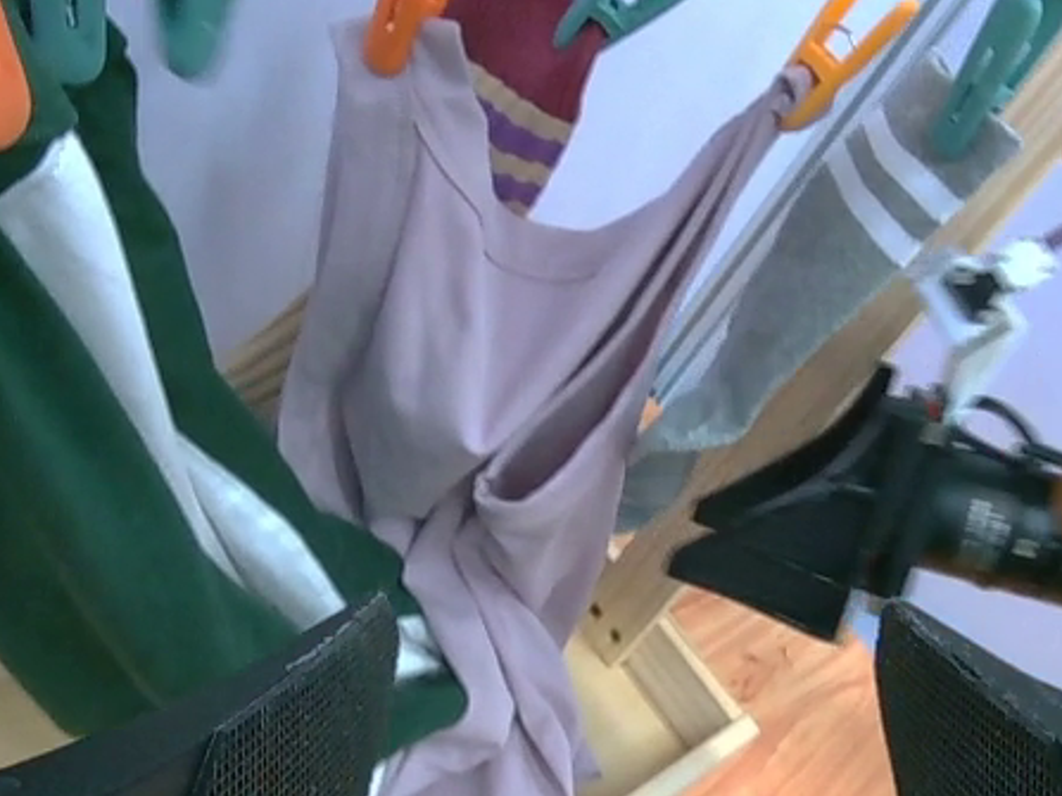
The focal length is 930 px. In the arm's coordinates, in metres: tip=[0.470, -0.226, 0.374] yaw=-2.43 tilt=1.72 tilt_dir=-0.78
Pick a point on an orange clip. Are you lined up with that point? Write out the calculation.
Orange clip: at (806, 110)
Going straight down, the gripper lands: below the picture
Offset right in the picture ~ 0.048 m
Offset up in the picture ~ 0.247 m
Picture right, in the arm's axes = (cos(yaw), sin(yaw)) = (cos(-2.43), sin(-2.43)) = (-0.757, -0.653)
Picture up, in the arm's axes = (-sin(yaw), cos(yaw)) = (0.653, -0.757)
Move = offset right * picture right + offset up * picture up = 0.048 * (-0.757, -0.653) + 0.247 * (0.653, -0.757) = (0.125, -0.218) m
New position = tip + move = (0.470, -0.226) + (0.125, -0.218) = (0.595, -0.444) m
Distance to move = sqrt(0.125**2 + (-0.218)**2) = 0.251 m
Lined up (within 0.02 m)? 0.251 >= 0.02, so no
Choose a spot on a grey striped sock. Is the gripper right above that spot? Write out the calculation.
Grey striped sock: at (875, 203)
Going straight down, the gripper lands: below the picture
Offset right in the picture ~ 0.082 m
Offset up in the picture ~ 0.225 m
Picture right, in the arm's axes = (cos(yaw), sin(yaw)) = (cos(-2.43), sin(-2.43)) = (-0.757, -0.653)
Picture up, in the arm's axes = (-sin(yaw), cos(yaw)) = (0.653, -0.757)
Move = offset right * picture right + offset up * picture up = 0.082 * (-0.757, -0.653) + 0.225 * (0.653, -0.757) = (0.085, -0.224) m
New position = tip + move = (0.470, -0.226) + (0.085, -0.224) = (0.555, -0.450) m
Distance to move = sqrt(0.085**2 + (-0.224)**2) = 0.240 m
Lined up (within 0.02 m)? 0.240 >= 0.02, so no
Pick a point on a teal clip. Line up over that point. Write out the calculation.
Teal clip: at (602, 3)
Going straight down, the gripper lands: below the picture
Offset right in the picture ~ -0.032 m
Offset up in the picture ~ 0.259 m
Picture right, in the arm's axes = (cos(yaw), sin(yaw)) = (cos(-2.43), sin(-2.43)) = (-0.757, -0.653)
Picture up, in the arm's axes = (-sin(yaw), cos(yaw)) = (0.653, -0.757)
Move = offset right * picture right + offset up * picture up = -0.032 * (-0.757, -0.653) + 0.259 * (0.653, -0.757) = (0.193, -0.175) m
New position = tip + move = (0.470, -0.226) + (0.193, -0.175) = (0.663, -0.401) m
Distance to move = sqrt(0.193**2 + (-0.175)**2) = 0.261 m
Lined up to begin with (within 0.02 m)? 0.261 >= 0.02, so no
